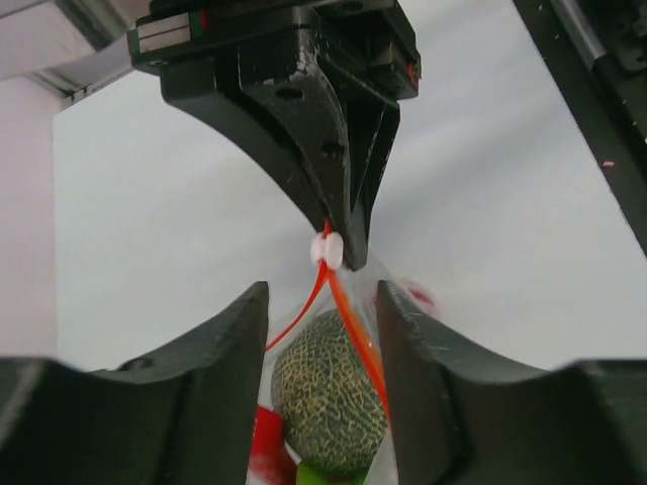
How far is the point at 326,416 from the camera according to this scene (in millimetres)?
254

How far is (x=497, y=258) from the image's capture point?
1.257ft

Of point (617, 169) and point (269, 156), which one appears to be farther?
point (617, 169)

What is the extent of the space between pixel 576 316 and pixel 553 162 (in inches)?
5.94

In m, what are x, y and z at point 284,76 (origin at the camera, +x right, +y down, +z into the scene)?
(-0.013, -0.051, 0.118)

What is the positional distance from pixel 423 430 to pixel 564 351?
33.2cm

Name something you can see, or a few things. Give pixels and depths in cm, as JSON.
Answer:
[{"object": "netted melon", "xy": [329, 388], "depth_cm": 25.9}]

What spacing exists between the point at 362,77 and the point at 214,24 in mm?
58

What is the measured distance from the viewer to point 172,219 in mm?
528

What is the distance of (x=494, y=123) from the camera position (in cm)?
41.6

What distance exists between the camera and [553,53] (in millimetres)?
411

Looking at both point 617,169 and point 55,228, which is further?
point 55,228

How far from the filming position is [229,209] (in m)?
0.501

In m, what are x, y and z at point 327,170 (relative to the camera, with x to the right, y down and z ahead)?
(0.000, -0.029, 0.154)

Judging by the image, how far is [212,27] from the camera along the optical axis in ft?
0.360

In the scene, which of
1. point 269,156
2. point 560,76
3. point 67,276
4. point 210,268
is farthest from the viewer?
point 67,276

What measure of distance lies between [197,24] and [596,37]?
0.441 metres

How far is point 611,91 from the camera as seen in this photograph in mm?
382
